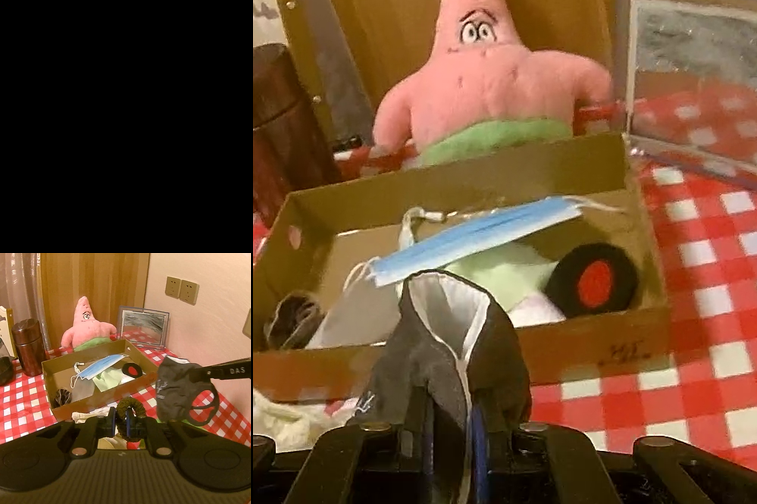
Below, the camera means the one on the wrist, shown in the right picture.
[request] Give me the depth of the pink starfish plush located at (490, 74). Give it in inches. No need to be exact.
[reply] 20 inches
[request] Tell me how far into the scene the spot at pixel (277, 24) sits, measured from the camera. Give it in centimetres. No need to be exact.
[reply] 104 centimetres
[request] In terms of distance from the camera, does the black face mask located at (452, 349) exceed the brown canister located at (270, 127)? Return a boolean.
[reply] False
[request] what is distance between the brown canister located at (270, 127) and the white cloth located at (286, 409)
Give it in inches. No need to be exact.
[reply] 13 inches
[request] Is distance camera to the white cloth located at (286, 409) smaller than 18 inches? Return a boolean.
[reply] True
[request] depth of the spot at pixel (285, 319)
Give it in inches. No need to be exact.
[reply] 17 inches
